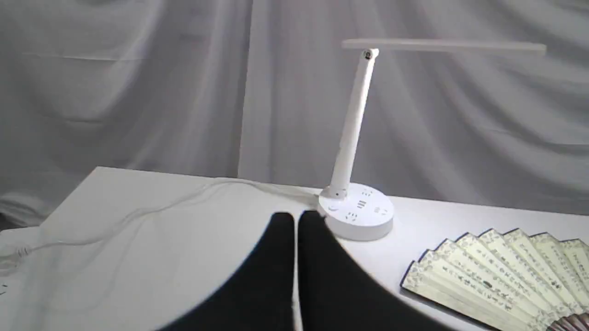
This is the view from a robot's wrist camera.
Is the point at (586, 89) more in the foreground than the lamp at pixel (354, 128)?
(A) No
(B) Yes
A
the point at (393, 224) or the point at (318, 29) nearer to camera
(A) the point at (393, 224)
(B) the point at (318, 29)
A
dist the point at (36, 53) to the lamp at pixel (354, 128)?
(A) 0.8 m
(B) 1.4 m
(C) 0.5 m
B
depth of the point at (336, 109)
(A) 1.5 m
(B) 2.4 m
A
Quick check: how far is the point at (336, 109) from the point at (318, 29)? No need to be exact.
0.3 m.
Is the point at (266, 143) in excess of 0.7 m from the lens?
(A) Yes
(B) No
A
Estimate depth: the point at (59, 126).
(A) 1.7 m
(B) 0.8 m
A
